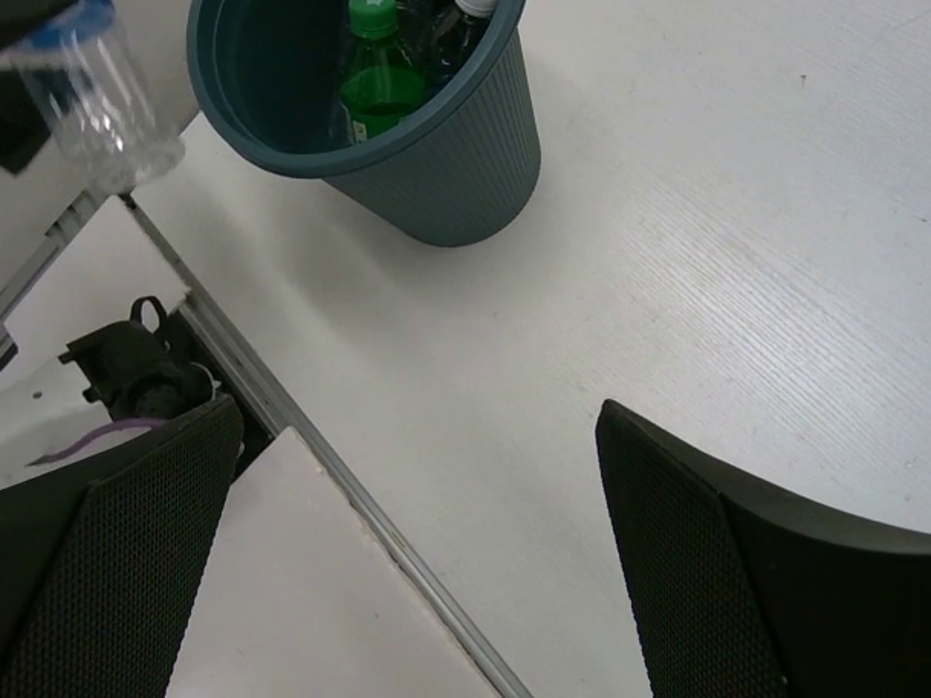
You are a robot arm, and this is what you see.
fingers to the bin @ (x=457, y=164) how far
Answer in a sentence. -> The bin @ (x=457, y=164) sits 292 millimetres from the gripper's fingertips.
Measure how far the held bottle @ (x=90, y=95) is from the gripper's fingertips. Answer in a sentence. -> From the fingertips, the distance to the held bottle @ (x=90, y=95) comes to 313 millimetres.
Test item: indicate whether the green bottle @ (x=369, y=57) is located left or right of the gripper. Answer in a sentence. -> Measured against the claw, the green bottle @ (x=369, y=57) lies left.
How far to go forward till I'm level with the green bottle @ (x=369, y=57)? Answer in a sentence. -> Ignoring sideways offset, the green bottle @ (x=369, y=57) is ahead of the fingertips along the gripper's pointing direction by 313 millimetres.
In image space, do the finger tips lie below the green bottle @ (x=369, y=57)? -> Yes.
